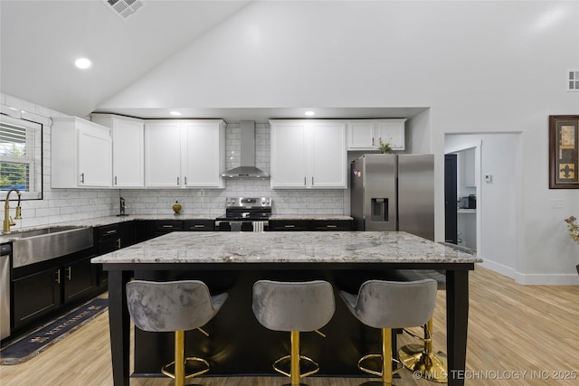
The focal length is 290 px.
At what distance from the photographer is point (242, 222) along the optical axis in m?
4.43

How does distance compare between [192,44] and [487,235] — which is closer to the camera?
[192,44]

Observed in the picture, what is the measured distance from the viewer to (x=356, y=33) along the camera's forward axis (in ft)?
13.9

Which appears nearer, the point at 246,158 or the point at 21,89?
the point at 21,89

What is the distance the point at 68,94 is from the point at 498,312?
584 cm

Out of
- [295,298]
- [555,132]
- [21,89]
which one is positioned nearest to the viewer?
[295,298]

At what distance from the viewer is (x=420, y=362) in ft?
7.39

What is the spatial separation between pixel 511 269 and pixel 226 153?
4.97m

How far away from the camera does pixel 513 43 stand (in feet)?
13.8

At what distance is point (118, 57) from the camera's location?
12.3 ft

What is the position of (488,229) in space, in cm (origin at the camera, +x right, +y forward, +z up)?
(347, 511, -63)

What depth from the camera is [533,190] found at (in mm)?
4215

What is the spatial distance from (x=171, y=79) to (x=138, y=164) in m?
1.49

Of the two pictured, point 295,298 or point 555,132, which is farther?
point 555,132

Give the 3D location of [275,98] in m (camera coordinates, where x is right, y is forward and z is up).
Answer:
(-0.20, 4.24, 1.38)

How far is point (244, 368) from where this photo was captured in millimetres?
2143

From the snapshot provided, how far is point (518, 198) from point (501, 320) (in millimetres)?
2098

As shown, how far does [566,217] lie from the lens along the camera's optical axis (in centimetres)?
418

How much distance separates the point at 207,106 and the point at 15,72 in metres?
2.07

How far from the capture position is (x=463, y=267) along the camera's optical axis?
1744 millimetres

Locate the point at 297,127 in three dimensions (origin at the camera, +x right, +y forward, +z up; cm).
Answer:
(13, 475, 106)

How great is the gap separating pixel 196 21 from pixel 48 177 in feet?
9.32

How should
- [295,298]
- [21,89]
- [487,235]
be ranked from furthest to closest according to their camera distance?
[487,235] > [21,89] > [295,298]
